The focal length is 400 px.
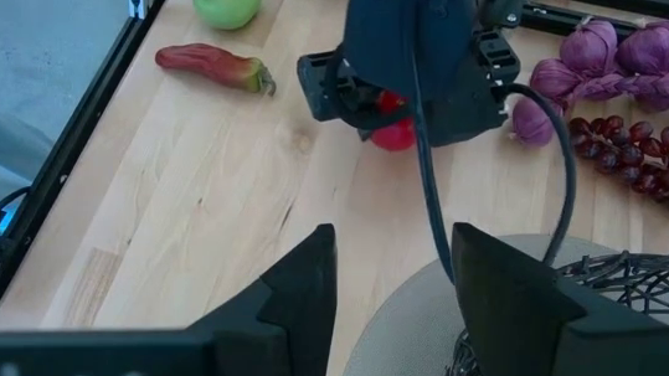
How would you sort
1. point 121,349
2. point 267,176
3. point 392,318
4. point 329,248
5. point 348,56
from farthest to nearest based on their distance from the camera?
point 267,176, point 392,318, point 348,56, point 329,248, point 121,349

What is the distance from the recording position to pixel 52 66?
57.60 inches

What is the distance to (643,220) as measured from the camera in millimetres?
378

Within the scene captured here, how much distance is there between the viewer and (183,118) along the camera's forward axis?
0.440 meters

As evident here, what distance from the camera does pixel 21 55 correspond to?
58.62 inches

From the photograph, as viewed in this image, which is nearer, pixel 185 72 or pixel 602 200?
pixel 602 200

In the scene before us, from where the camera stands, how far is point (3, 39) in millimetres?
1517

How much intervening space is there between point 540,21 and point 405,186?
260 mm

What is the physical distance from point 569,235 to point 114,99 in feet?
1.635

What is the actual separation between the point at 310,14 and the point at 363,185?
0.741 feet

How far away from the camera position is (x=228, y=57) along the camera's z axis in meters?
0.428

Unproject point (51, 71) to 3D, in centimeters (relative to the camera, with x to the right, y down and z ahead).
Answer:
(-101.6, -42.0, 145.7)

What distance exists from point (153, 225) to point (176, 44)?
0.711 ft

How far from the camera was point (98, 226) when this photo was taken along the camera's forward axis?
1.332 ft

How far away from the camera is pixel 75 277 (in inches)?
15.40

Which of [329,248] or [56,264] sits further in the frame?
[56,264]

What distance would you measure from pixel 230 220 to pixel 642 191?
15.73 inches

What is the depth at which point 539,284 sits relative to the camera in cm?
6.9

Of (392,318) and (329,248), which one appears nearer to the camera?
(329,248)

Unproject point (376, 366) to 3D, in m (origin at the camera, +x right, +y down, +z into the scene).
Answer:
(0.037, 0.156, 0.352)

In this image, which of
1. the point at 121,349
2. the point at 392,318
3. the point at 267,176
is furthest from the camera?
the point at 267,176

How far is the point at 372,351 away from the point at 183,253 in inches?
7.92

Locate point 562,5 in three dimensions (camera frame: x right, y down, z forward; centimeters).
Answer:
(27.5, -22.0, 46.1)
